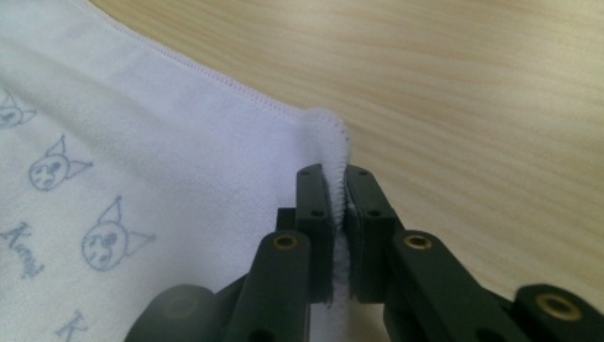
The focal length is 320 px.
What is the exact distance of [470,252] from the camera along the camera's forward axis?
11.1 centimetres

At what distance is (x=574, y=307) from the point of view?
5.4cm

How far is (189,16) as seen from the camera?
0.20m

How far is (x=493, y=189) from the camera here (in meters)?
0.12

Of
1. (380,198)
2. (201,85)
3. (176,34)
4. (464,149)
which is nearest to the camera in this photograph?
(380,198)

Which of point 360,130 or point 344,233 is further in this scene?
point 360,130

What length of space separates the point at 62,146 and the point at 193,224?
90 mm

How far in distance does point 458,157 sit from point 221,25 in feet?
0.50

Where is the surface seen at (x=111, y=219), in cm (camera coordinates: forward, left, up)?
(12.4, 7.4, -1.9)

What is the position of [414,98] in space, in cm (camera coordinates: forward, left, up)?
(14.7, -5.2, 3.4)

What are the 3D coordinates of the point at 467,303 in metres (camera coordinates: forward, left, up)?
(0.052, -0.027, -0.022)

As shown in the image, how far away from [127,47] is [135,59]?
0.01 m

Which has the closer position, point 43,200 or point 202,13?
point 43,200

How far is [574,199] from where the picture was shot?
0.381ft

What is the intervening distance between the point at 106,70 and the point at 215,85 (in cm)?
7.0

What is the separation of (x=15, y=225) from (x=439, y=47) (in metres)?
0.21

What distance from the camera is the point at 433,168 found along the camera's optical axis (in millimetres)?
128

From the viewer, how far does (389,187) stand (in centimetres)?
12.6

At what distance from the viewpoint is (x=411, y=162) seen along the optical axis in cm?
13.1

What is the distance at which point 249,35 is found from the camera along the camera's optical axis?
18.2 centimetres

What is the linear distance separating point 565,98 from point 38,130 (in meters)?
0.25

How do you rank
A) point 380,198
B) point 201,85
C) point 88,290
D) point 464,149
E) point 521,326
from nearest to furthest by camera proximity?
point 521,326
point 380,198
point 88,290
point 464,149
point 201,85

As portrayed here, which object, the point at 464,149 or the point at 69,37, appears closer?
the point at 464,149
